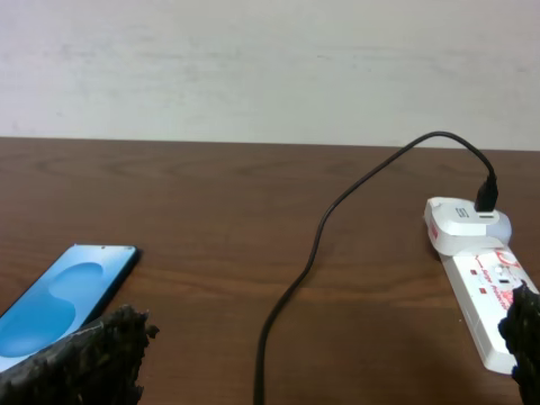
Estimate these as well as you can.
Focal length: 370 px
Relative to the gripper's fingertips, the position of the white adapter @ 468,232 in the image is higher.
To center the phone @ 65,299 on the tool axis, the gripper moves 8 inches left and 5 inches down.
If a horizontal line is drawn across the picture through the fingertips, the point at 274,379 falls below it.
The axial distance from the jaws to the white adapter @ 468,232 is 9 inches.
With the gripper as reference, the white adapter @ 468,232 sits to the right.
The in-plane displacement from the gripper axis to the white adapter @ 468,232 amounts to 6 inches right and 4 inches down.
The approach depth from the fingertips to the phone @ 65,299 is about 7 inches.
